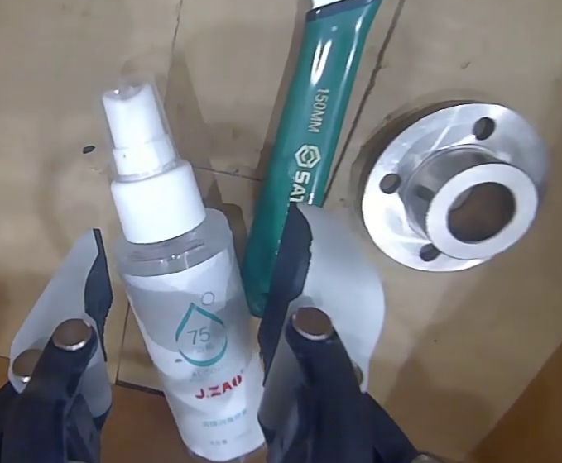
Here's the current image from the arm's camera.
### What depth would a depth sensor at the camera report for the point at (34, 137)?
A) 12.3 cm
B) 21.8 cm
A

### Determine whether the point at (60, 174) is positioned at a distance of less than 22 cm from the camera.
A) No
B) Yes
B

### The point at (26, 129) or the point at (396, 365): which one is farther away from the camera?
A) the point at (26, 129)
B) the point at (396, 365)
B

